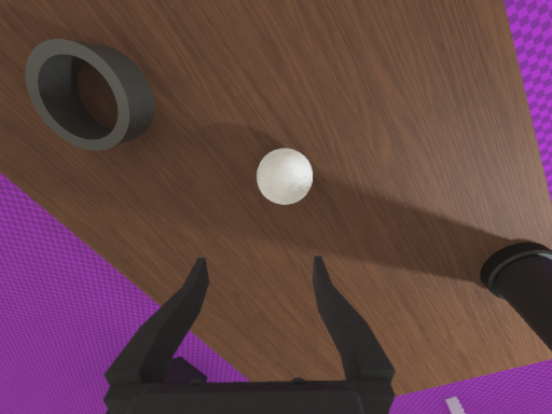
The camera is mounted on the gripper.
**How far back from the lens is the ball at <285, 176> (cm)? Number only.**
24.8

**Find the depth of the point at <15, 264>. Measure in cm. Number only.**
138.5

**Tell me how far it is between the ball at <285, 176> and the point at <115, 42>. Measure in cm. Number only.**
22.4

**how much farther is the point at <29, 349> compared to the point at <532, 38>
Measure in cm. Number only.**
101.8

**How far does the camera sit from the point at <179, 212> (cm)? Number only.**
34.9

**Tell me how far into the scene the point at <442, 73> sits, measured from the camera. Measure in cm. Number only.**
25.0

**Depth to the point at <115, 42>, please. Measure in cm. Number only.**
25.7

